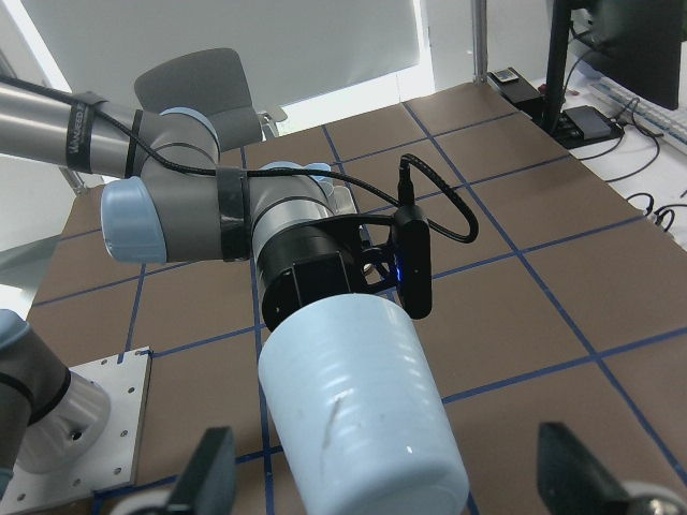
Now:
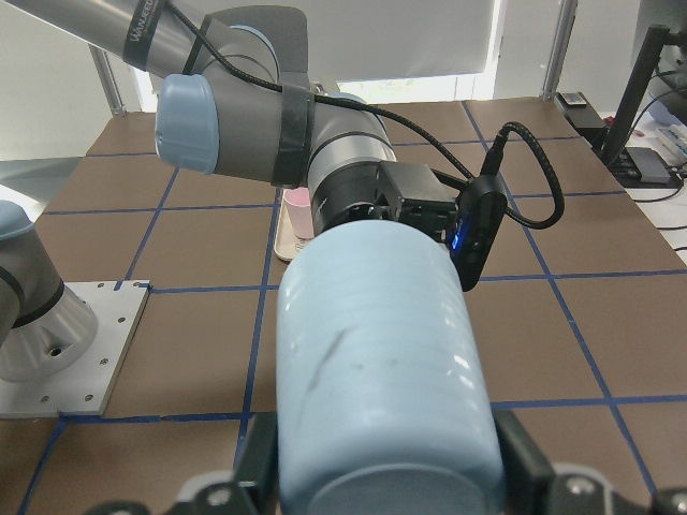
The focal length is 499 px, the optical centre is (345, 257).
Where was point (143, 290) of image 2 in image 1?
[145, 357]
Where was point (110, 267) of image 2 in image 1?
[108, 343]
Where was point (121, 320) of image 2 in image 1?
[131, 390]
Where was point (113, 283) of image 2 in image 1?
[115, 357]
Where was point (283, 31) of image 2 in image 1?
[220, 71]
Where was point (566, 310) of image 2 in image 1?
[539, 281]
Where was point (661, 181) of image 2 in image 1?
[603, 135]
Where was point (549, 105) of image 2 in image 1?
[484, 87]
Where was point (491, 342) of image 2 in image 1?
[477, 328]
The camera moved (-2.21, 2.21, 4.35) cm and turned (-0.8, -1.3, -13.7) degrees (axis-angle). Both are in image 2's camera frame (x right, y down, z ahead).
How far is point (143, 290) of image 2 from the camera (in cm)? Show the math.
Match in image 1: (145, 357)
Lens distortion: small
Corrected for the turn = (145, 357) rotated by (0.8, 1.3, 13.7) degrees = (141, 301)
Parallax in y = 301 − 290 = 11 px
Pixels from centre = 301 − 257 = 44 px
Depth = (focal length × move down − pixels from centre × move ahead) / parallax = (499 × 2.21 − 44 × 4.35) / 11 = (1102.79 − 191.4) / 11 = 911.39 / 11 = 82.9 cm
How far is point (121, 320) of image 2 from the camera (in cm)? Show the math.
Match in image 1: (131, 390)
Lens distortion: small
Corrected for the turn = (131, 390) rotated by (0.8, 1.3, 13.7) degrees = (121, 329)
Parallax in y = 329 − 320 = 9 px, too small to triangulate
Depth ≈ 77.4 cm
